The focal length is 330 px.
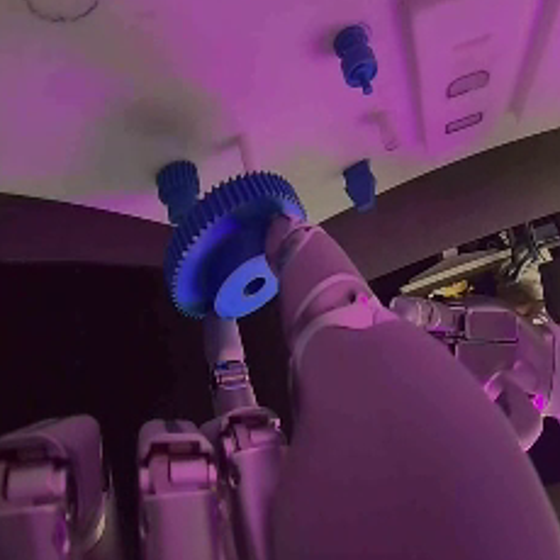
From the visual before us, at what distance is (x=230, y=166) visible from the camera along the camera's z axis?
0.603 ft

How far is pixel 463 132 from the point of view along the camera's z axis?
194 mm

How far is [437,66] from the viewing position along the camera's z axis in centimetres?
13.4

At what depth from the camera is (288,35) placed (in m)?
0.117

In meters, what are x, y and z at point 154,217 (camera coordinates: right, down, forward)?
(-0.078, -0.034, 0.203)

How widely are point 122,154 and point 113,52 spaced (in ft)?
0.166

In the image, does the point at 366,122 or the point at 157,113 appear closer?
the point at 157,113

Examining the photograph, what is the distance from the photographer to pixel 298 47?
123mm

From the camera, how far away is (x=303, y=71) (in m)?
0.137

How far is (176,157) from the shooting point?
16.0cm

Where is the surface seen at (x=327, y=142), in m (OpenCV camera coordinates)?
(0.026, -0.066, 0.191)

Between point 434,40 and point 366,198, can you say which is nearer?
point 434,40

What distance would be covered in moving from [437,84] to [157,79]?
125 mm

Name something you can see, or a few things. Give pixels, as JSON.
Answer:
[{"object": "gear", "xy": [232, 249]}]

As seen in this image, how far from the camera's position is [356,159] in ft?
0.707

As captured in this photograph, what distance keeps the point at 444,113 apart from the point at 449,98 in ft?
0.043

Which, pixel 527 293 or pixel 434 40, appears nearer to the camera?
pixel 434 40

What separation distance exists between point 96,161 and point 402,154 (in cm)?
19.0
